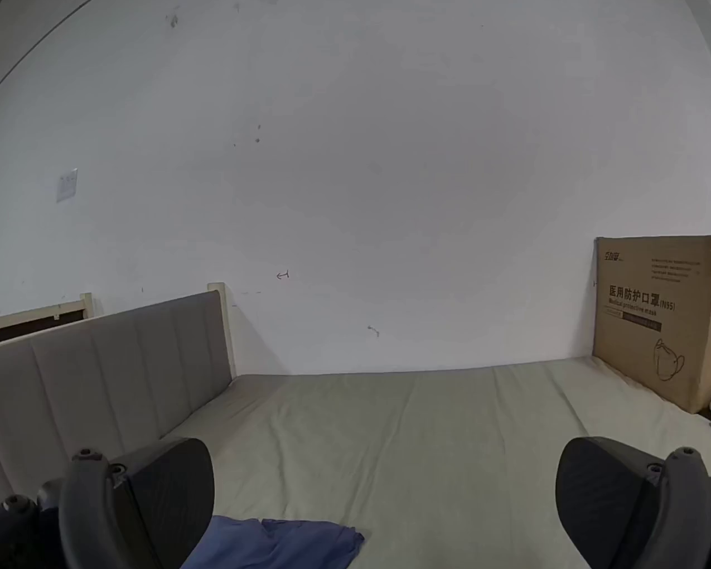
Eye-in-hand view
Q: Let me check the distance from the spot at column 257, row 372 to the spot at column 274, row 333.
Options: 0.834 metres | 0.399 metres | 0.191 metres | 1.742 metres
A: 0.191 metres
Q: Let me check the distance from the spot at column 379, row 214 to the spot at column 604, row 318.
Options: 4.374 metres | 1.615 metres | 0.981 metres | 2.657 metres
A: 0.981 metres
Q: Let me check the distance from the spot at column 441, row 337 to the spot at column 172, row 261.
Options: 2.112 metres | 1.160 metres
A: 1.160 metres
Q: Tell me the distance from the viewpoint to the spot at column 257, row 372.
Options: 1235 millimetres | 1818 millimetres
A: 1235 millimetres
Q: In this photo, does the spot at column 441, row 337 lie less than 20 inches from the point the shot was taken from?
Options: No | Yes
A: No
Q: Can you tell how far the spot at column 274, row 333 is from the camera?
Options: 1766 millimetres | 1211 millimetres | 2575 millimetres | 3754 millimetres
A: 1211 millimetres
